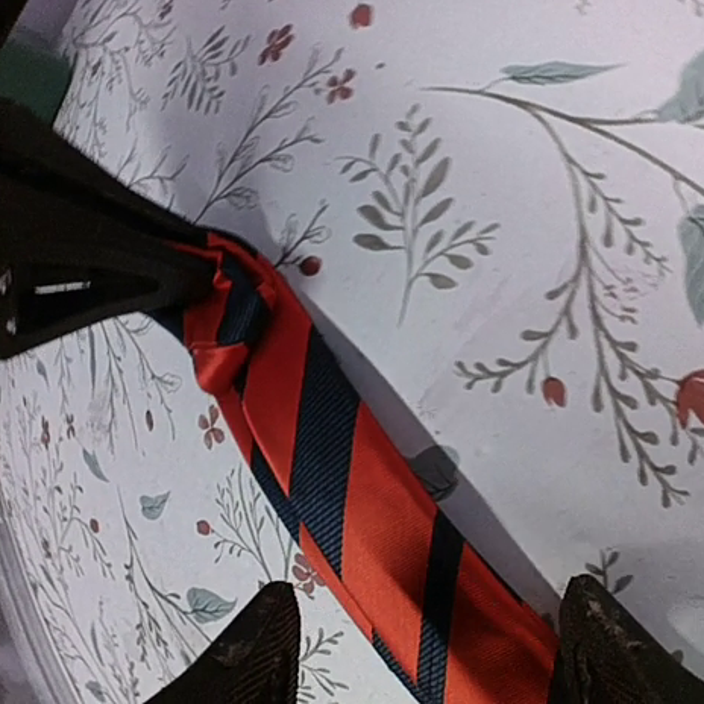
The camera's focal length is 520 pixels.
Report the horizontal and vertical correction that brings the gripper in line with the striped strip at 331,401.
23 mm to the left, 20 mm up.
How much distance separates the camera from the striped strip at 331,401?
124 mm.
